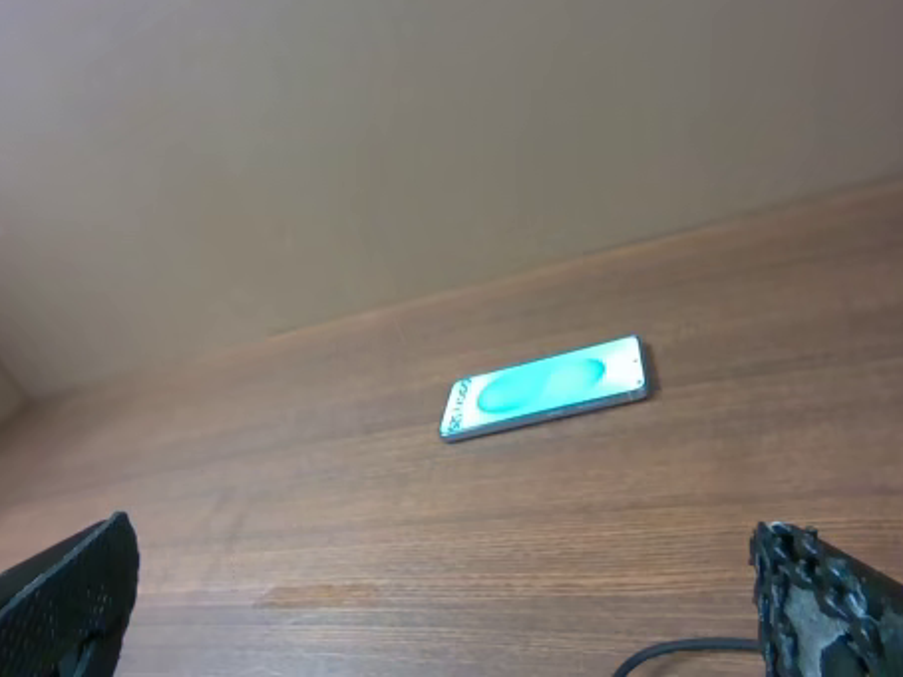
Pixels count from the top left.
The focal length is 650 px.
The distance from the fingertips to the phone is 355 millimetres.
